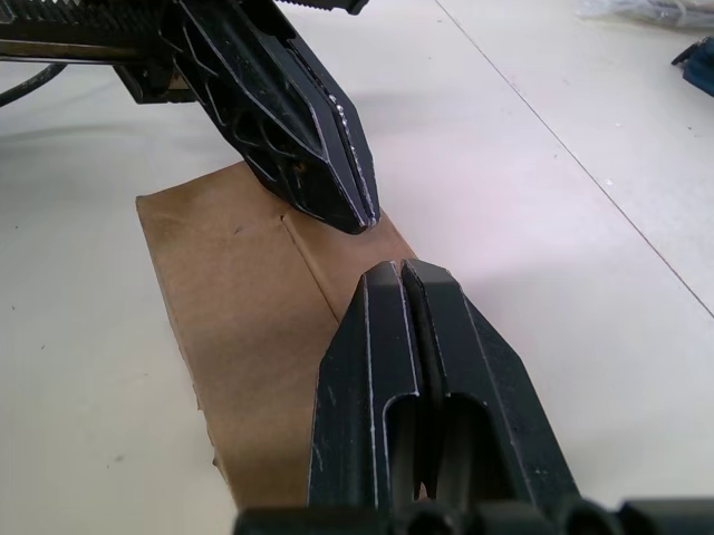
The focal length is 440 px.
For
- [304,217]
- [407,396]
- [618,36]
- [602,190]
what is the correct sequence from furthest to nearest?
[618,36], [602,190], [304,217], [407,396]

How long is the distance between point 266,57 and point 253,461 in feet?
0.303

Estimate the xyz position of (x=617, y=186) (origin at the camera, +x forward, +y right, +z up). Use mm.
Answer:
(270, 160, 51)

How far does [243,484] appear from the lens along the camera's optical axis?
0.088 m

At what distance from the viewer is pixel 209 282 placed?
0.372ft

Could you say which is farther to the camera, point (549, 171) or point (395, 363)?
point (549, 171)

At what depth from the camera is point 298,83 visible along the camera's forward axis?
0.105 metres

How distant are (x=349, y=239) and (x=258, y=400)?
0.160 feet

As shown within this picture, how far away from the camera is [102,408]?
14.8 centimetres

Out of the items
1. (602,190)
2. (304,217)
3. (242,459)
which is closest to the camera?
(242,459)

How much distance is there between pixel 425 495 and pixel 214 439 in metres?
0.049

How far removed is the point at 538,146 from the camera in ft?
0.928

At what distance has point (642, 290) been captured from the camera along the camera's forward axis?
22.5 cm

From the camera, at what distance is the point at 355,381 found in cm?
6.2

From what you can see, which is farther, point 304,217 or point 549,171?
point 549,171

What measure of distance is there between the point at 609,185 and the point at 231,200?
0.242 metres

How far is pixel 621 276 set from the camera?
22.8 centimetres

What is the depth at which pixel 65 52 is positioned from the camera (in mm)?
108

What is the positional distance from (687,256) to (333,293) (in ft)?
0.760

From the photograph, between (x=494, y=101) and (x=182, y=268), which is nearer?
(x=182, y=268)

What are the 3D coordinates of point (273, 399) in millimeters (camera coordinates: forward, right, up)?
(98, -19, -30)

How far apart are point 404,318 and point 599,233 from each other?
0.710 feet

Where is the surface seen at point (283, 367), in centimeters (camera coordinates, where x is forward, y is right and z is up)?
(10.2, -1.8, -2.3)
